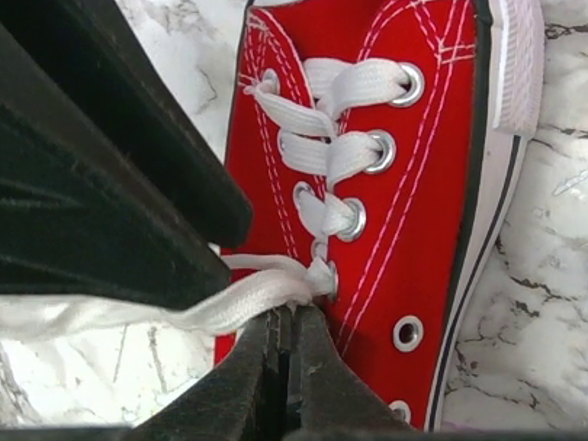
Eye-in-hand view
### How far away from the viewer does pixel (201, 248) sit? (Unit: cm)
13.1 centimetres.

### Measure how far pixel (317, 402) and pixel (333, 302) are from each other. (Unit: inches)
2.2 inches.

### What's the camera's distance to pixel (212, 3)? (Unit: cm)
24.5 centimetres.

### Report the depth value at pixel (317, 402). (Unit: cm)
8.6 centimetres.

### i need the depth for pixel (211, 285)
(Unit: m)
0.131 metres.

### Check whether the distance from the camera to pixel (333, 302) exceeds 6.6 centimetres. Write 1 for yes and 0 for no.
1

